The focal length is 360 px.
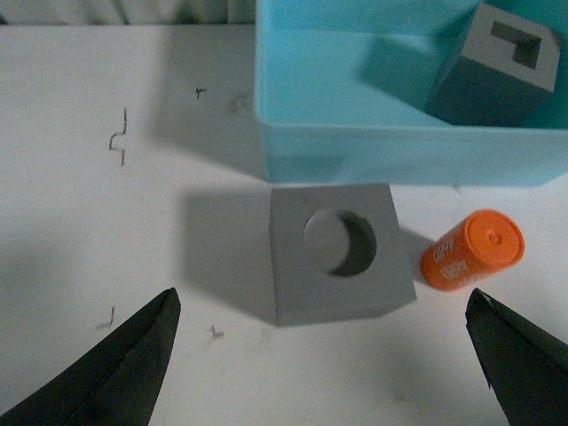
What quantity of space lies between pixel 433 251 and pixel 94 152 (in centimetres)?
33.6

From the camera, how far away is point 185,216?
0.332m

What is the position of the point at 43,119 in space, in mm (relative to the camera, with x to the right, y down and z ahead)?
(-250, -103, 365)

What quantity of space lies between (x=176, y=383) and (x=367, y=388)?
151 millimetres

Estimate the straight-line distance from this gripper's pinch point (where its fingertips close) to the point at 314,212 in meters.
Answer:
0.153

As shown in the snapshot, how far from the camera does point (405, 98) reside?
16.02 inches

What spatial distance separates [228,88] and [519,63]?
0.296 metres

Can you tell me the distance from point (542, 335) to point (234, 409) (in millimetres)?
244

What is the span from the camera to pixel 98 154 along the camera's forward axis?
0.353m

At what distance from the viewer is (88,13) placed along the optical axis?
41.0cm

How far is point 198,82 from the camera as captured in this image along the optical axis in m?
0.398

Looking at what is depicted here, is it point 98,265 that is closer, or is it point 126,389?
point 126,389

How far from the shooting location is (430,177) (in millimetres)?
340

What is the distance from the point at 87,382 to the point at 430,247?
29.9 centimetres

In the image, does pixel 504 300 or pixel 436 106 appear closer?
pixel 504 300

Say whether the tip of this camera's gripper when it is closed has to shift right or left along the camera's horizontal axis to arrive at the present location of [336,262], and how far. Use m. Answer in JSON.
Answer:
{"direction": "right", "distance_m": 0.029}

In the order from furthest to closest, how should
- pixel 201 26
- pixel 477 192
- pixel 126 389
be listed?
1. pixel 201 26
2. pixel 477 192
3. pixel 126 389

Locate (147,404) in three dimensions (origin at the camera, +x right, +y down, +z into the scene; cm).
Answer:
(-3.3, 4.4, 8.4)

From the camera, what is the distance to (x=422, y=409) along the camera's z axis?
277mm

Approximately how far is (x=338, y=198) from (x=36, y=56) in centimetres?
38.7

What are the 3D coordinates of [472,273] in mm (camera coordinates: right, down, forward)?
(143, 42, 266)

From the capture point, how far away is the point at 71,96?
0.379 metres

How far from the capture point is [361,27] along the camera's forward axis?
43.5 centimetres

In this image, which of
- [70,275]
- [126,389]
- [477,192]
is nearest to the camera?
[126,389]

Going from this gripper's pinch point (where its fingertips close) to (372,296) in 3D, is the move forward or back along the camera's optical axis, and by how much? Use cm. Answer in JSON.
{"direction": "forward", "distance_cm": 13.0}

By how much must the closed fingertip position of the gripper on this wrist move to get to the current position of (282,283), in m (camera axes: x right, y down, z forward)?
(-0.010, 0.021, 0.129)

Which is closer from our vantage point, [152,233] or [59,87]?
[152,233]
